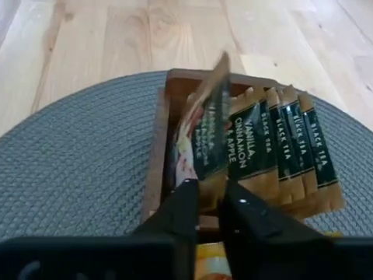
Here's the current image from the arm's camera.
Tool tip up/down in camera frame to the tan sachet at column 203, row 133	up
side shift to align with the tan sachet at column 203, row 133	left: 0.1 inches
